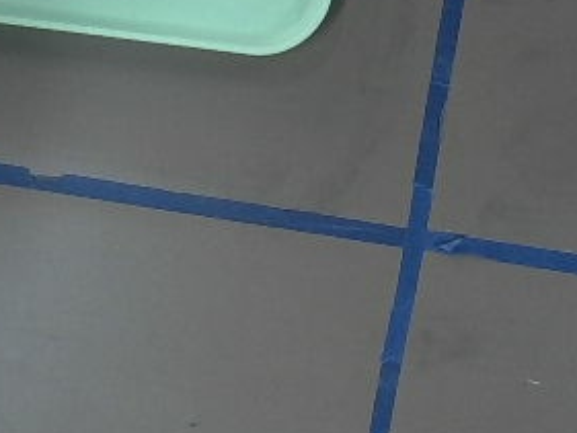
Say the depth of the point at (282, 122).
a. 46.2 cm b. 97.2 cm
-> a.
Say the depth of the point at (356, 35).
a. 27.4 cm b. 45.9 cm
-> b.
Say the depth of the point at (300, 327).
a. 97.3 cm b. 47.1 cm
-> b.
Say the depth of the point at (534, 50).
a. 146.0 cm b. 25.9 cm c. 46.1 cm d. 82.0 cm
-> c.
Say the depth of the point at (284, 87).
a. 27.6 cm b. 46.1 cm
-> b.
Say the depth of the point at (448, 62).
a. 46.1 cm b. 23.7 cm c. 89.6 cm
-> a.
